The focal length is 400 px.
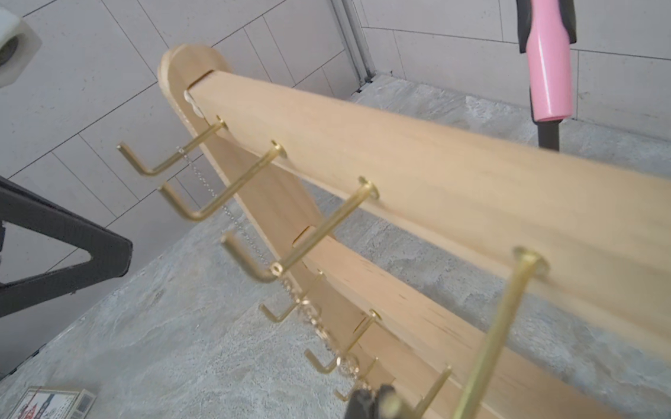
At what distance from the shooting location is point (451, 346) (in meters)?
0.148

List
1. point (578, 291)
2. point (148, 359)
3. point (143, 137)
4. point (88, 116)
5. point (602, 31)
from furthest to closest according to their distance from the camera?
point (143, 137) > point (88, 116) > point (148, 359) > point (602, 31) > point (578, 291)

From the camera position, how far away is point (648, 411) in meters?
0.257

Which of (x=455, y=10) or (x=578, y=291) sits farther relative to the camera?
(x=455, y=10)

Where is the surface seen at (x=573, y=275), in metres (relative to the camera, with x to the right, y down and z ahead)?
(0.038, 0.010, 0.060)

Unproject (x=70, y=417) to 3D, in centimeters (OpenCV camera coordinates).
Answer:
(-26.9, 19.7, 45.2)

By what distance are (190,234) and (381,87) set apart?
0.376 m

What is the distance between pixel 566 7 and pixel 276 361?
36.8 centimetres

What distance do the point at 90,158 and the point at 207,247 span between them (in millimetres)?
206

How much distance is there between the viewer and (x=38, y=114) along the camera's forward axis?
0.541m

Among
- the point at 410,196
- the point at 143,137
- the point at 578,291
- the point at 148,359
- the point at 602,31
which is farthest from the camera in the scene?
the point at 143,137

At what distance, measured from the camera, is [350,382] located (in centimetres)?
36.0

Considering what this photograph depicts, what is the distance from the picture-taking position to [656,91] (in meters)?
0.371

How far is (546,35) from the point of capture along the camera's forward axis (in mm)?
225

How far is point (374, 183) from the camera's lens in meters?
0.093

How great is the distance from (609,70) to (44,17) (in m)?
0.665

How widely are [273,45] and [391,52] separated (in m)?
0.203

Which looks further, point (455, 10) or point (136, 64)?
point (136, 64)

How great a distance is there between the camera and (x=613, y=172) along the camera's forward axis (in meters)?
0.056

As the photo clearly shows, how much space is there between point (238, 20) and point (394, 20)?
247 mm

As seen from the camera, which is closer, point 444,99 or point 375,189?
point 375,189

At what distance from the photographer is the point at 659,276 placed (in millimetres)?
50

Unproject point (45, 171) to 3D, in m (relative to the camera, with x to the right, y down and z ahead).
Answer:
(-0.385, -0.051, 0.569)
